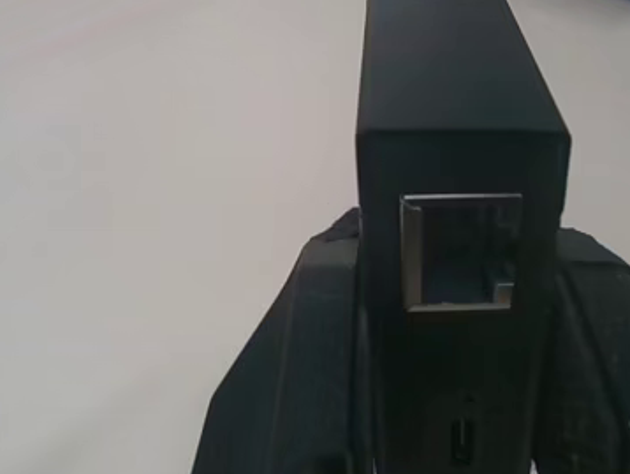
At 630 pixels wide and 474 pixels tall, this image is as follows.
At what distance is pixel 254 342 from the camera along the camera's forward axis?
71 mm

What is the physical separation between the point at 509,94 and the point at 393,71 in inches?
0.53

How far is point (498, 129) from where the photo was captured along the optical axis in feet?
0.21

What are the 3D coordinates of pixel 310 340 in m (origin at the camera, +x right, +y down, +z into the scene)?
(0.000, 0.010, 0.068)

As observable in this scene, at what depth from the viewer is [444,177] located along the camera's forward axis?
6.6 centimetres

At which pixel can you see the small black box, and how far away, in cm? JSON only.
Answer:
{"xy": [460, 133], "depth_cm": 6.4}

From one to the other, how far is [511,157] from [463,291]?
0.048 ft

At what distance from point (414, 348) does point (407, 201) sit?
17mm

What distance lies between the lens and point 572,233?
83 mm

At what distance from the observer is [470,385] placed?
0.08 metres

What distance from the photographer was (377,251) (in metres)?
0.07

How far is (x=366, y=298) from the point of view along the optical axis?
2.85 inches

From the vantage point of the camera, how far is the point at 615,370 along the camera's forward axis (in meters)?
0.06

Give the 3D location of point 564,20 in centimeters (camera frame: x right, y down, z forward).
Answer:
(10.7, -9.4, 28.5)

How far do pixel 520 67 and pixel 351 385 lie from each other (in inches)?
1.55
